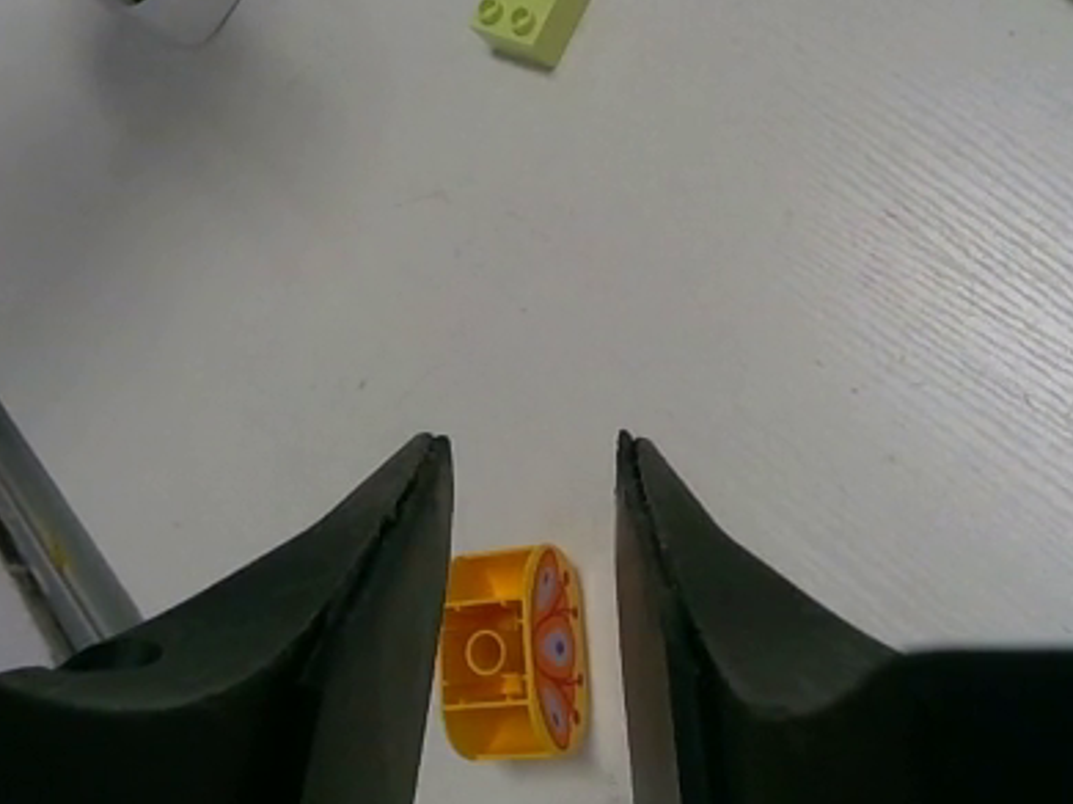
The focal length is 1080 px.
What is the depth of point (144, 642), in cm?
7.8
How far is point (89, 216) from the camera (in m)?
0.51
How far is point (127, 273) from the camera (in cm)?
48.7
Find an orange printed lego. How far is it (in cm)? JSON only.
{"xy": [513, 648], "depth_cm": 32.1}
